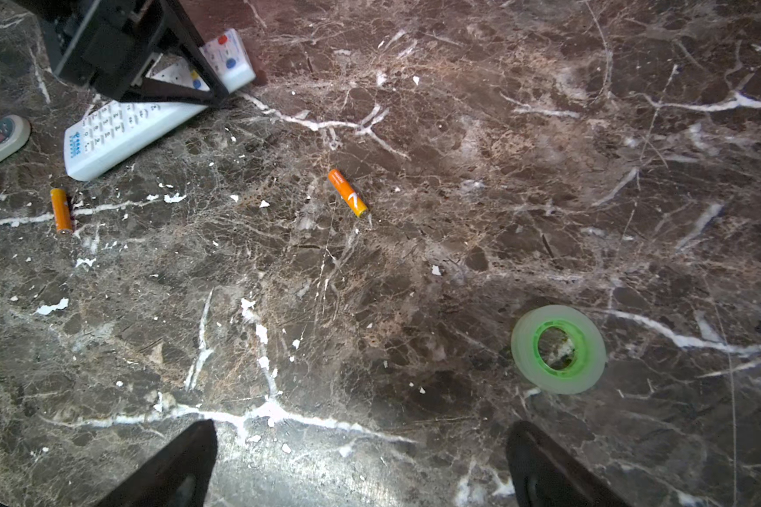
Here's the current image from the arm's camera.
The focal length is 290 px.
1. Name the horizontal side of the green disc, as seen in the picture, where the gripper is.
left
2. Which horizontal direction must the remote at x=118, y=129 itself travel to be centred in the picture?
right
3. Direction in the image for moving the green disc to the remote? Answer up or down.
up
